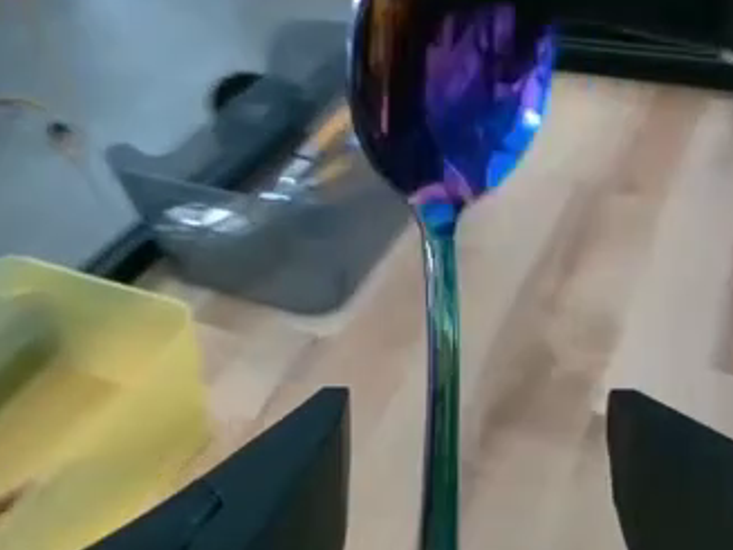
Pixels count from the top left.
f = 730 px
Find the gripper displacement, left-right and up-down in the camera view, that aligns it with the purple spoon seen at 444,72. Tell me briefly. The move is 0.005 m left and 0.048 m up.
What's the z-distance of the purple spoon seen at 444,72 from the camera? Tell me briefly. That's 0.134 m.
